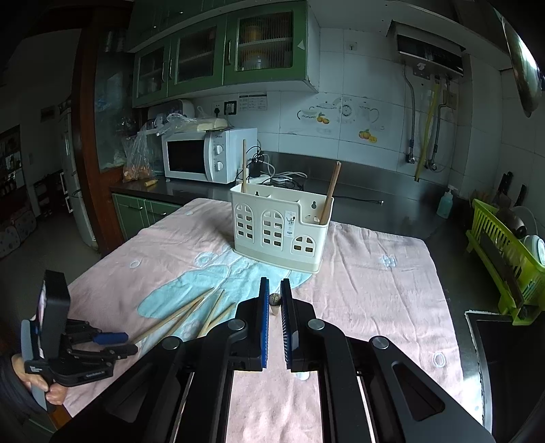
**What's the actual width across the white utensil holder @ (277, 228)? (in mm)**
188mm

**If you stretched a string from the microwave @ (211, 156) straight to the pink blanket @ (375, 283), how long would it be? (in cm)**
80.1cm

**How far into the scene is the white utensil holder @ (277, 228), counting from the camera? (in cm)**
38.7cm

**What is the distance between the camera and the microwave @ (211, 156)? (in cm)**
85.2cm

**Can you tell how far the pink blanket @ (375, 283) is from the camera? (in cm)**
37.7cm

